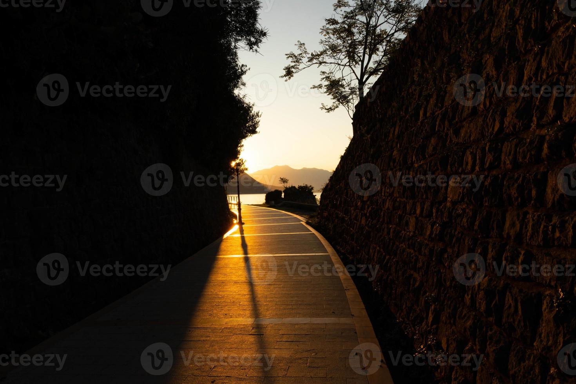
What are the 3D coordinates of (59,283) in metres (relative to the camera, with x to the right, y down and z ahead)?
(-3.26, 1.30, 5.68)

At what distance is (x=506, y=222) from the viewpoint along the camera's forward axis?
115 inches

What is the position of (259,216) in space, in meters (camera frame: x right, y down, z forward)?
(-2.07, 1.81, 29.42)

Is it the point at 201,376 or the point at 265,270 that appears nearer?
the point at 201,376

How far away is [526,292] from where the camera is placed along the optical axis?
2.54 meters

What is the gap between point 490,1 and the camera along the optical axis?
3.74 meters

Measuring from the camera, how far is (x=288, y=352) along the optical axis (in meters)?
4.56

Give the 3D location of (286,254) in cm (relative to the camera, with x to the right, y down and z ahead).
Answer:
(-4, 179, 1139)

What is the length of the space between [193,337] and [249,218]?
75.0 ft

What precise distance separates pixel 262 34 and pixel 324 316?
30.2 feet

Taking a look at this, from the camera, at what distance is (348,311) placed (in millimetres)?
6039

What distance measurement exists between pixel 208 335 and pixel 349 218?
6.92 m

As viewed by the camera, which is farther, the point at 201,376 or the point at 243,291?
the point at 243,291

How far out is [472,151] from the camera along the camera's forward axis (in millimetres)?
3553

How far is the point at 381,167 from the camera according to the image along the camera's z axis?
7707mm

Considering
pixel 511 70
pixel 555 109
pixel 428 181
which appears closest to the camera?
pixel 555 109

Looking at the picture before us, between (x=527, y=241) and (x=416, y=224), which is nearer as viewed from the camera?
(x=527, y=241)

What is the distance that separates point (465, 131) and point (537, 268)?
1.69 m

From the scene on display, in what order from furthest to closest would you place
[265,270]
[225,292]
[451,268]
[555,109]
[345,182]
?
[345,182]
[265,270]
[225,292]
[451,268]
[555,109]

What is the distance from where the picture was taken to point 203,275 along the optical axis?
8.95 meters

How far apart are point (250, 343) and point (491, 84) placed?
12.5 ft

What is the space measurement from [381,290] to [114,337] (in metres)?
4.10

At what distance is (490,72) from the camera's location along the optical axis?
341cm
